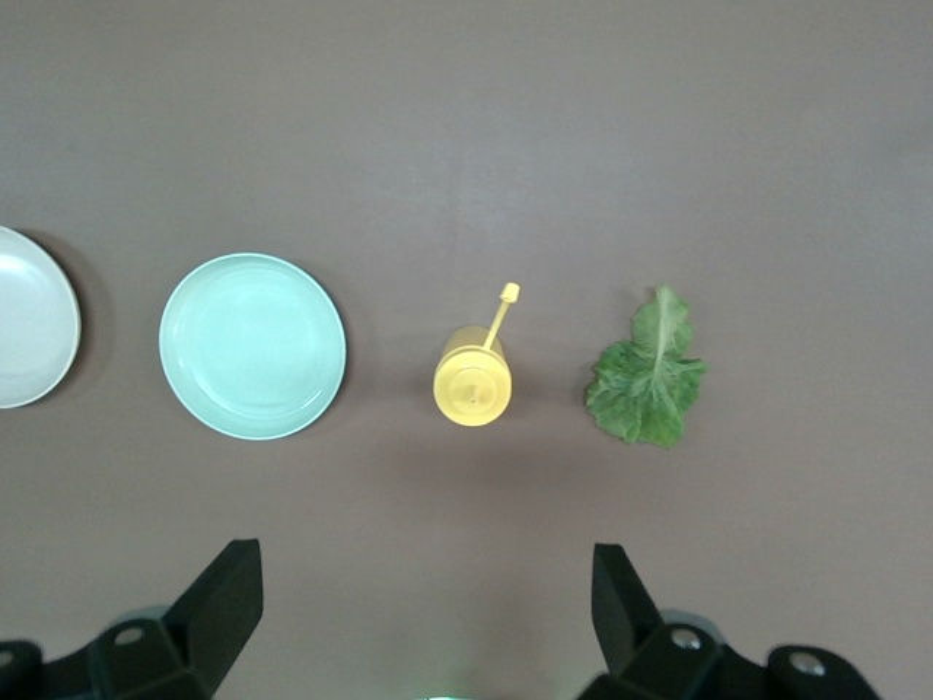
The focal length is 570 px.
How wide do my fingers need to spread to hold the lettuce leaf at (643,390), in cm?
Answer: approximately 10.5 centimetres
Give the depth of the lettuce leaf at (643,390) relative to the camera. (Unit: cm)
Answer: approximately 59.1 centimetres
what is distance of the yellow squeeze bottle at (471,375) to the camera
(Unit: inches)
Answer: approximately 17.3 inches
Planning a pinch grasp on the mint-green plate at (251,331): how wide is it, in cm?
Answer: approximately 19.7 centimetres
